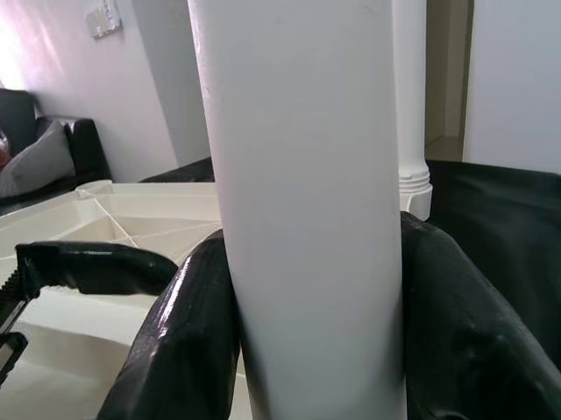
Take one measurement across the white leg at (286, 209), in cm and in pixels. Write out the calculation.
True size ≈ 3.3 cm
Endpoints: (221, 212), (398, 205)
Size in the image = √((398 - 221)² + (212 - 205)²) = 177 px
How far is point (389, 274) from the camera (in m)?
0.065
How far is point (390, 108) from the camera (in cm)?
6.3
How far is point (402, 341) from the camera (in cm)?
7.0
